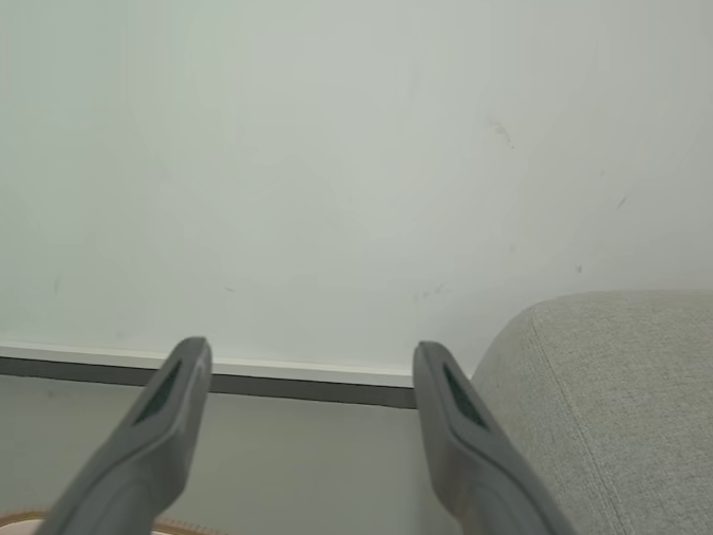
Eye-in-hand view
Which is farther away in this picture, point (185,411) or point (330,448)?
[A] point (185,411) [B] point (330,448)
[B]

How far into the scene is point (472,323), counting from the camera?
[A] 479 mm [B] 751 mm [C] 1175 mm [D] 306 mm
[B]

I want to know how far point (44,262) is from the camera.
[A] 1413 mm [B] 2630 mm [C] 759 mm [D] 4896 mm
[C]

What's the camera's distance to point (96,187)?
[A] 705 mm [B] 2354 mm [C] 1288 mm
[A]

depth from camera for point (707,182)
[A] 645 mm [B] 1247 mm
[A]

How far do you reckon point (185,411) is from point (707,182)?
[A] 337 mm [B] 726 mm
[B]

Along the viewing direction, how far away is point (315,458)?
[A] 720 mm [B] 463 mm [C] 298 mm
[A]

